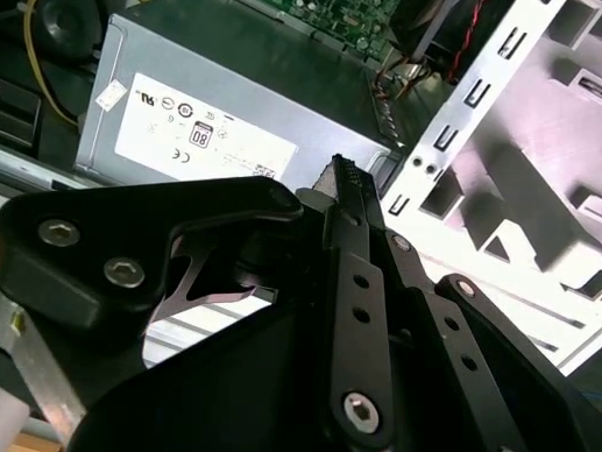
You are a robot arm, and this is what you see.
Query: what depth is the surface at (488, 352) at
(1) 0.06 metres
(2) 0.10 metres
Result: (2) 0.10 metres
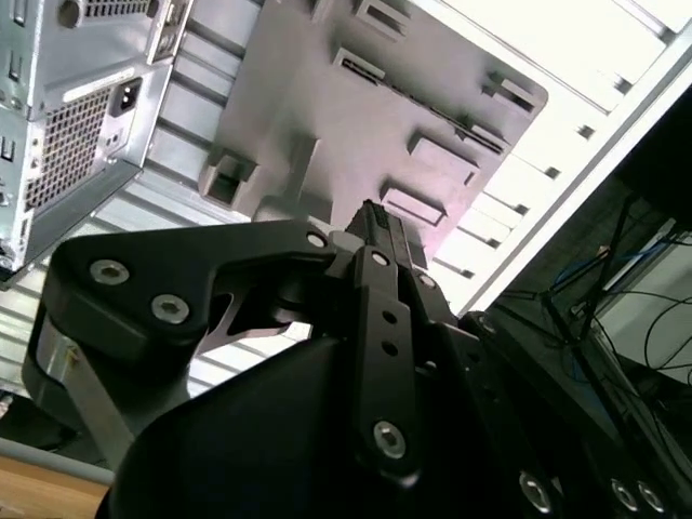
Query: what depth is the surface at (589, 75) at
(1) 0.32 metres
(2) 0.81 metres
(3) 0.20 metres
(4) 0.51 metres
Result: (1) 0.32 metres
